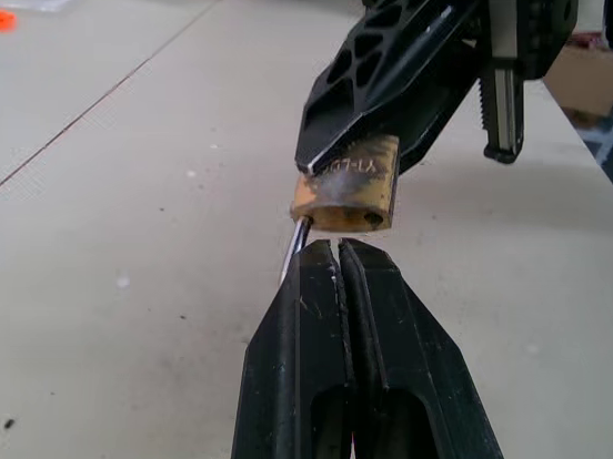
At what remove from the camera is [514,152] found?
0.157 m

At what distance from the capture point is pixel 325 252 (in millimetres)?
96

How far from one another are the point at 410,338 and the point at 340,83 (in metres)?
0.069

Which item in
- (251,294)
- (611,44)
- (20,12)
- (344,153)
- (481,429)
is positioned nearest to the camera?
(481,429)

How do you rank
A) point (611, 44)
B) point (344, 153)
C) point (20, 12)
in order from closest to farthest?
point (344, 153) < point (611, 44) < point (20, 12)

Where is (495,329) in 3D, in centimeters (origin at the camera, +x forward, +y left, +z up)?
(20.2, -8.6, -4.6)

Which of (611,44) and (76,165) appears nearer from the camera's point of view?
(611,44)

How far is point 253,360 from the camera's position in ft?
0.213

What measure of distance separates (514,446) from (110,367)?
0.153m

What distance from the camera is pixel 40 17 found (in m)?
0.447

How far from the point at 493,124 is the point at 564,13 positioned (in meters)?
0.038

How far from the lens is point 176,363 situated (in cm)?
17.4

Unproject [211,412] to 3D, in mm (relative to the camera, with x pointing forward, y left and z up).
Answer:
(159, 34, -67)

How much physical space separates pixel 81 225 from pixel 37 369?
84 mm

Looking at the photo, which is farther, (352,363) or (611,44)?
(611,44)

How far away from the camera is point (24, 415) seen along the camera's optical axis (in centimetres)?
15.1

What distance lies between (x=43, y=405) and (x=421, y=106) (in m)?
0.161

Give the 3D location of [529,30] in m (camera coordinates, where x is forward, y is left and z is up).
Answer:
(0.119, -0.061, 0.054)

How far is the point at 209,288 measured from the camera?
0.204m

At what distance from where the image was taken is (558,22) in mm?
120

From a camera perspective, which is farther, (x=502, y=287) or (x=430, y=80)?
(x=502, y=287)

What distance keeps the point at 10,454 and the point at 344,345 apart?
13.9 cm

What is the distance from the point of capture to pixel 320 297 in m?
0.072
